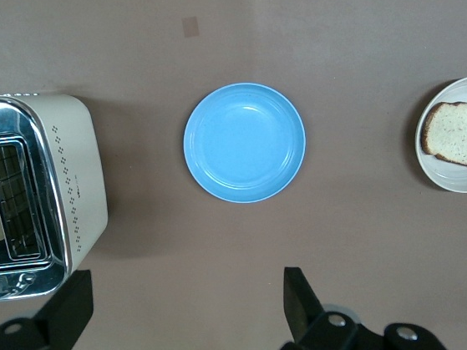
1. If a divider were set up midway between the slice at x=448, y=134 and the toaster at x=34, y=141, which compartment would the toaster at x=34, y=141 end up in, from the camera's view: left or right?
left
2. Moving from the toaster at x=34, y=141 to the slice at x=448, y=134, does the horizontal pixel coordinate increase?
yes
